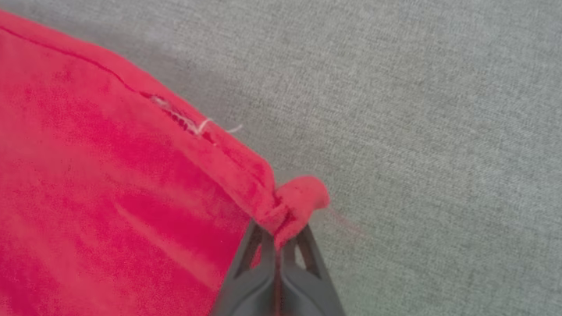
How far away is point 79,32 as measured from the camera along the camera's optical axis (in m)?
0.188

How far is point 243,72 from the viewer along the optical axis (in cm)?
18.0

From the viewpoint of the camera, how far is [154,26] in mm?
187

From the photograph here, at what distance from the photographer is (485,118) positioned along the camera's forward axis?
174mm

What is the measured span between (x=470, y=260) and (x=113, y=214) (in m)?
0.145

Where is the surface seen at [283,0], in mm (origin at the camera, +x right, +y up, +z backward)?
(1, 79, -191)

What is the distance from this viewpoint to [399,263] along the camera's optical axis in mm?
158

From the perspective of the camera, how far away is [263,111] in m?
0.175

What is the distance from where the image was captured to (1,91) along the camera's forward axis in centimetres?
15.3

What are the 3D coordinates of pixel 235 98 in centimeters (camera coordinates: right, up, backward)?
(-2.1, 2.7, -17.6)

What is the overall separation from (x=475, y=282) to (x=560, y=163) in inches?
2.60

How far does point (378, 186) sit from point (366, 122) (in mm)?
29

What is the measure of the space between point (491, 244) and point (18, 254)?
0.629 ft

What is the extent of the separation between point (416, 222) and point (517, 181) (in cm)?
4.9

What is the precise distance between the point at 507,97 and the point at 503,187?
0.141 feet

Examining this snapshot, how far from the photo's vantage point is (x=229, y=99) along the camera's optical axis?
0.176 m

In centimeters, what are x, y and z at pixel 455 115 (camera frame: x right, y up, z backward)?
(7.8, 1.9, -17.4)

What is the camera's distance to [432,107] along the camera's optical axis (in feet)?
0.574
